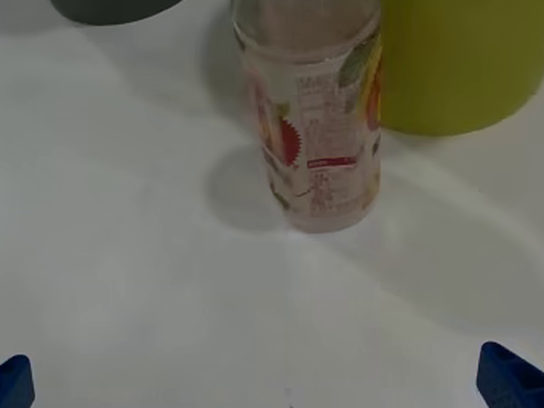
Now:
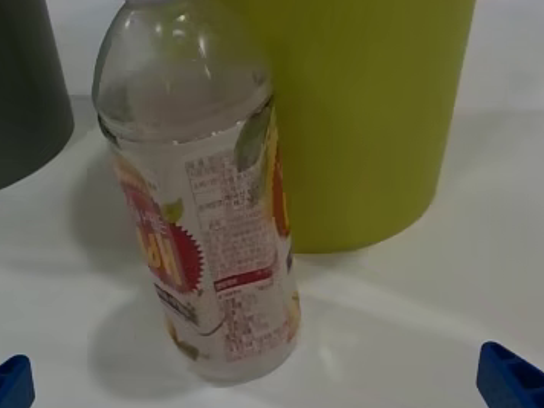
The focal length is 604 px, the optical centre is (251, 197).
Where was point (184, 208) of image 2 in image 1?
[290, 108]
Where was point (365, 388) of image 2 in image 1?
[416, 258]
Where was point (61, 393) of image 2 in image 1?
[181, 212]
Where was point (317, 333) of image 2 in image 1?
[389, 205]
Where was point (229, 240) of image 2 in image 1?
[325, 134]
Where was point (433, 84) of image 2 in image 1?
out of view
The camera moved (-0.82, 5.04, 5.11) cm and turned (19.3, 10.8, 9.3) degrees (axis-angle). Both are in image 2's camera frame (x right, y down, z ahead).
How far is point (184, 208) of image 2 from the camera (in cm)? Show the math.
In image 1: (290, 108)
Lens distortion: small
With the camera's turn undone = (290, 108) rotated by (-19.3, -10.8, -9.3) degrees = (177, 318)
Shift in y = 318 − 208 = 110 px
Pixels from centre = 318 − 197 = 121 px
Depth = (focal length × move down − pixels from centre × move ahead) ÷ shift = (604 × 5.04 − 121 × 5.11) ÷ 110 = (3044.16 − 618.31) ÷ 110 = 2425.85 ÷ 110 = 22.1 cm
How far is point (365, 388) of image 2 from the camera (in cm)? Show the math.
In image 1: (416, 258)
Lens distortion: small
With the camera's turn undone = (416, 258) rotated by (-19.3, -10.8, -9.3) degrees = (332, 452)
Shift in y = 452 − 388 = 64 px
Pixels from centre = 452 − 197 = 255 px
Depth = (focal length × move down − pixels from centre × move ahead) ÷ shift = (604 × 5.04 − 255 × 5.11) ÷ 64 = (3044.16 − 1303.05) ÷ 64 = 1741.11 ÷ 64 = 27.2 cm
